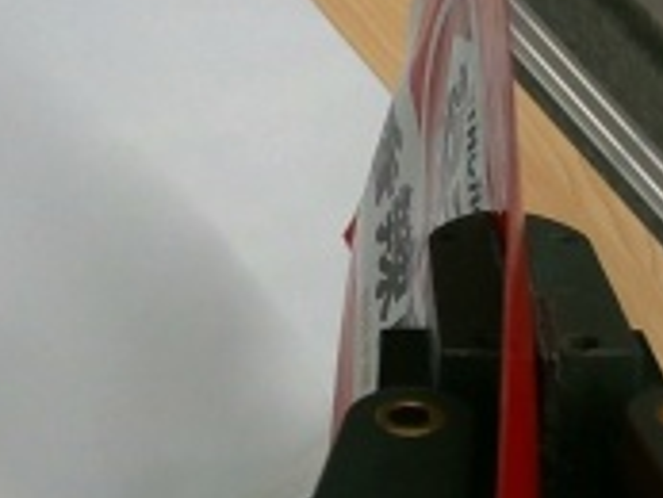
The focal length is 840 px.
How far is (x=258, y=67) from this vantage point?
1.402ft

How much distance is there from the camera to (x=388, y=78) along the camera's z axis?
1.525 ft

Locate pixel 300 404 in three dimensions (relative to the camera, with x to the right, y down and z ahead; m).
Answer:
(-0.012, 0.066, 0.361)

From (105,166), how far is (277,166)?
0.256ft

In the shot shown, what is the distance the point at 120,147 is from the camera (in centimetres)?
39.3

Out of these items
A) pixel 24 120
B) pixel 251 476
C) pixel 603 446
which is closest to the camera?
pixel 603 446

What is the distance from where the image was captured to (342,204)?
0.406 m

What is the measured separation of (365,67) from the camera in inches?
17.41

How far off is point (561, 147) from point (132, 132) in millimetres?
238

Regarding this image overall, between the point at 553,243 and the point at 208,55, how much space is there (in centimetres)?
35.1

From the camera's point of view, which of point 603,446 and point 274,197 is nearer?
point 603,446

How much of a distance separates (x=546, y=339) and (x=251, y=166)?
0.333 metres

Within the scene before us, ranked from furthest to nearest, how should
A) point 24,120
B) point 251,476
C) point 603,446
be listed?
point 24,120, point 251,476, point 603,446

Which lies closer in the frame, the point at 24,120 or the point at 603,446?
the point at 603,446

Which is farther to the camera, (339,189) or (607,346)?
(339,189)

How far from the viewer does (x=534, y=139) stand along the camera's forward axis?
47.3 cm

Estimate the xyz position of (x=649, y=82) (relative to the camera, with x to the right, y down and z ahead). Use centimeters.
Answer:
(53.3, -27.9, 133.6)

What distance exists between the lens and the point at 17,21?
1.341 ft

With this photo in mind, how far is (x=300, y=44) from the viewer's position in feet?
1.439

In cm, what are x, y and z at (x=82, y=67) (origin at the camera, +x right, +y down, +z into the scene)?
(-11.6, -8.6, 40.6)

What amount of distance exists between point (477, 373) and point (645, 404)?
17 mm

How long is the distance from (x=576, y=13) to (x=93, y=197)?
117.4cm

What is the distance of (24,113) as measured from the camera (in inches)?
15.36
